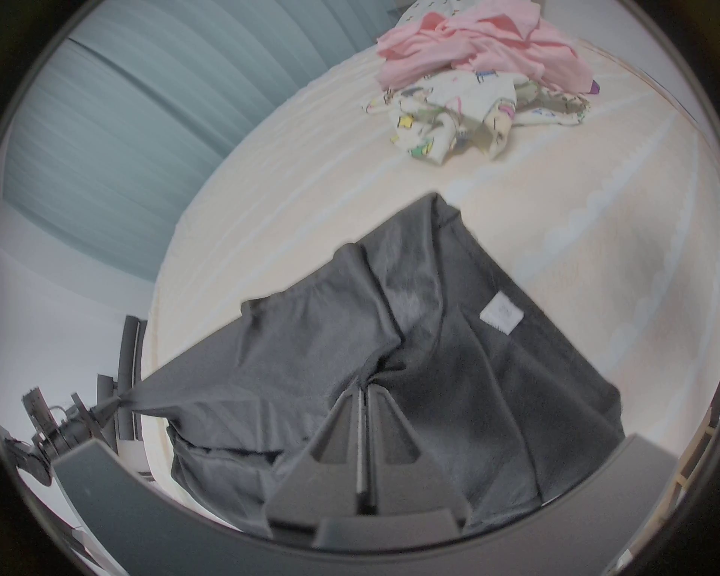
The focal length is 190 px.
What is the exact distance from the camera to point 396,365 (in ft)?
0.368

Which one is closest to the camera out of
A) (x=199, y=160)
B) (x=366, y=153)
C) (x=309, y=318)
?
(x=309, y=318)

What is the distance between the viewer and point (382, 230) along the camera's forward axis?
14.3 centimetres

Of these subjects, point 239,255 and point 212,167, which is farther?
point 212,167

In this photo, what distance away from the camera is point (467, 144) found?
5.64 inches

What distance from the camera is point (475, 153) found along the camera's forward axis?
5.40 inches

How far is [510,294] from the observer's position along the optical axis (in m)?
0.099

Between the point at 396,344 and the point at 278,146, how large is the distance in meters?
0.491

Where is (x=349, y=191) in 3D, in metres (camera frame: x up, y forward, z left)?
(0.102, 0.192, 0.011)

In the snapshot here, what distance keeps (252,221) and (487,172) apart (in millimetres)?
320

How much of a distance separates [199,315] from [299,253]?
254mm

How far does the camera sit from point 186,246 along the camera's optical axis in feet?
1.724

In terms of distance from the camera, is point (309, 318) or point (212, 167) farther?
point (212, 167)

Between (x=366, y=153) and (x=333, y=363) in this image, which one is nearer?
(x=333, y=363)

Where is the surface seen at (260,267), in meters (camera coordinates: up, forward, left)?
(0.026, 0.225, 0.123)

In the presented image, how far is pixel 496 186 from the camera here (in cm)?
12.2

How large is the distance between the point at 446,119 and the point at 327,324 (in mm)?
198

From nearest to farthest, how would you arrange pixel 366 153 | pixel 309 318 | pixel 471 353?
1. pixel 471 353
2. pixel 309 318
3. pixel 366 153

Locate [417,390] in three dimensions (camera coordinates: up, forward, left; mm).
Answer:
(-59, 101, -33)

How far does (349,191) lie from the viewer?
0.628 feet

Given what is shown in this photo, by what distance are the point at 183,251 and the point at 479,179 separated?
0.815m

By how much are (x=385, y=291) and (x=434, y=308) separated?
3.4 cm

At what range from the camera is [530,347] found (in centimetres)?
8.4
